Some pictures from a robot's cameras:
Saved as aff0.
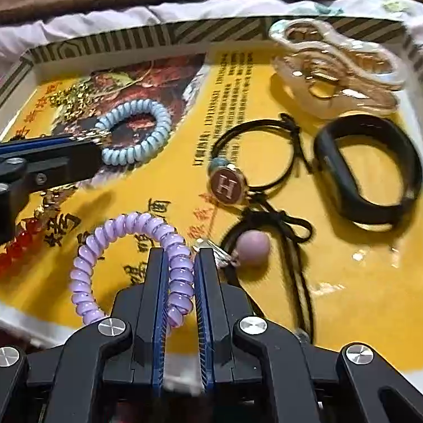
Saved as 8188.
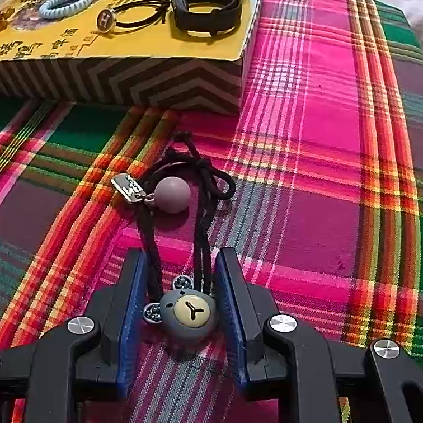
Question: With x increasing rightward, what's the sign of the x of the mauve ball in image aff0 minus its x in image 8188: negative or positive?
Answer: positive

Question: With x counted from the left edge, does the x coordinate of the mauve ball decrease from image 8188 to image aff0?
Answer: no

